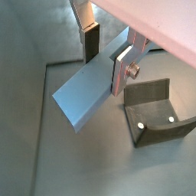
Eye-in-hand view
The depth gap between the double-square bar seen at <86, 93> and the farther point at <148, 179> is 4 in.
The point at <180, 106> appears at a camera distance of 12 in.
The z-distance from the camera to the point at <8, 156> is 8 in.
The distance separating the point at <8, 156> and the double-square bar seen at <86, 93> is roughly 7 in.
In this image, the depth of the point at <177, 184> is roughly 9 in.
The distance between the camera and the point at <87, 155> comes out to 10 in.
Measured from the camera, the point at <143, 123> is 11 in away.
